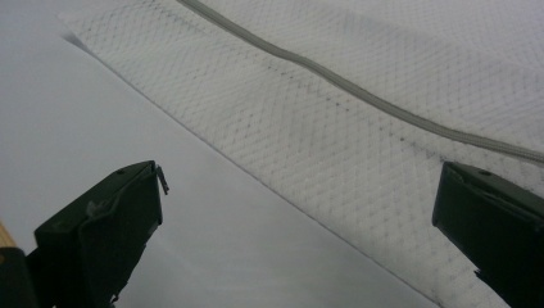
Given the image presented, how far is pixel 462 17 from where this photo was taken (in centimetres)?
23.5

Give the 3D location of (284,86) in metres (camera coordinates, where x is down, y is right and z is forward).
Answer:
(-0.048, 0.009, 0.199)

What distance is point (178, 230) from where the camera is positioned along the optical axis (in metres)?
0.148

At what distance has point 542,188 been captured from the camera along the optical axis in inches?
5.72

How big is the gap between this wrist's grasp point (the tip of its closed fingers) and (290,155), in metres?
0.057

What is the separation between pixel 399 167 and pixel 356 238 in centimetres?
5.0

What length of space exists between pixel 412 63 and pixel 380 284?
156 millimetres

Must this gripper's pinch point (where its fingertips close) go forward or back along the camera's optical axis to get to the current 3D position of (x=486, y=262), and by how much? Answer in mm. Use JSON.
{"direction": "back", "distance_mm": 43}

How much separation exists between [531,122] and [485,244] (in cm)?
15.1

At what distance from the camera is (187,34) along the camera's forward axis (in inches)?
9.29

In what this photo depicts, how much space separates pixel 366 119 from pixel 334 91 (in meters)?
0.031

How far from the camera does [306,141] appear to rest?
0.173 meters

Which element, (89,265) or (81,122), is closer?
(89,265)

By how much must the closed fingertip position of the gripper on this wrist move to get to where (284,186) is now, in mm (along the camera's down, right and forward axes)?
(12, -2, 46)

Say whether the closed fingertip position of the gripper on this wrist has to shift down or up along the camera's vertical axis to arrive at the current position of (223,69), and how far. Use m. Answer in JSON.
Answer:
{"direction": "up", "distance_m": 0.070}

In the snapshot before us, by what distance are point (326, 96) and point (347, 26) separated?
0.280 feet

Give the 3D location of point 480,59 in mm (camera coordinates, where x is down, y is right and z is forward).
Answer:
(-67, 150, 198)

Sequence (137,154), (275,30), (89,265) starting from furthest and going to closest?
(275,30) > (137,154) > (89,265)

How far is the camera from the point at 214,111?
190mm

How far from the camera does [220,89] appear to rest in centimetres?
20.1

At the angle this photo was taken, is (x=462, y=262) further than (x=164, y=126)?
No

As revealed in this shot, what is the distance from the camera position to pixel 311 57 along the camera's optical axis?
0.215m

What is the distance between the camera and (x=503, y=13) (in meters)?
0.237

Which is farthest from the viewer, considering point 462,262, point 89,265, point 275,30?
point 275,30

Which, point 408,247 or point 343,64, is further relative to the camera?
point 343,64

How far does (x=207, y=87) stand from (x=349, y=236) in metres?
0.138

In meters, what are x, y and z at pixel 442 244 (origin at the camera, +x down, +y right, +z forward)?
(0.044, 0.084, 0.136)
